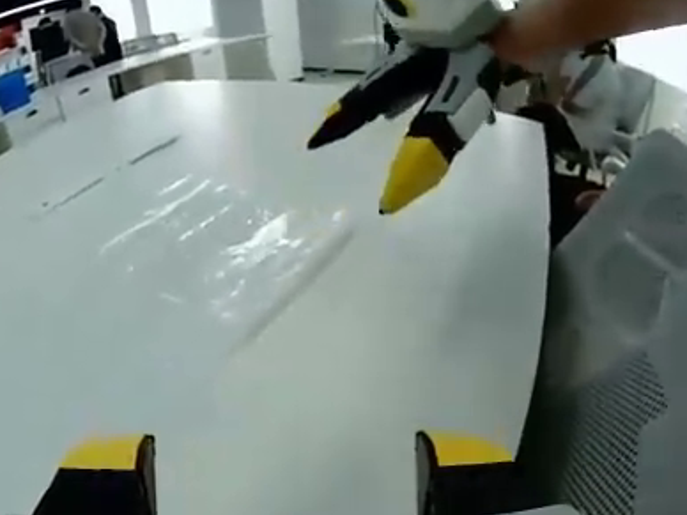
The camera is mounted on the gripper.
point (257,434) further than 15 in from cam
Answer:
no
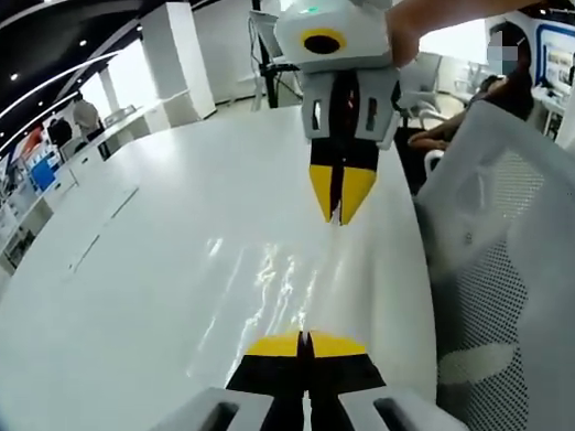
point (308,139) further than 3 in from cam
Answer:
yes
